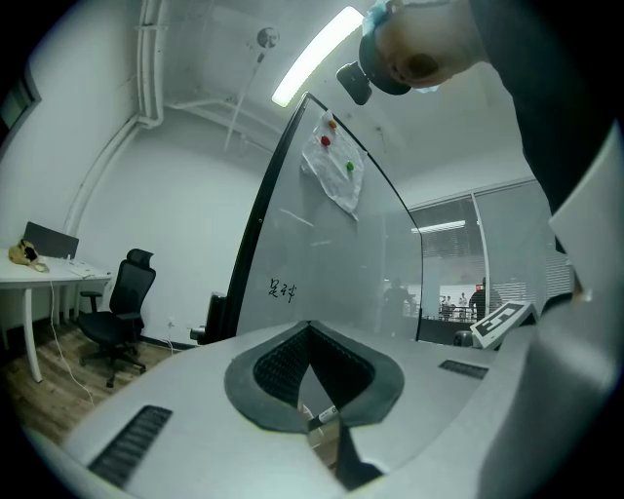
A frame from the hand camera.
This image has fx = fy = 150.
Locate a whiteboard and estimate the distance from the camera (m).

331,273, 0.29 metres

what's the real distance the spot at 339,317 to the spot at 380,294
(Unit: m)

About 0.21 metres

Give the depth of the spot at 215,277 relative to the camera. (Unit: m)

About 1.78 metres

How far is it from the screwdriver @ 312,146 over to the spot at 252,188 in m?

Not in this picture

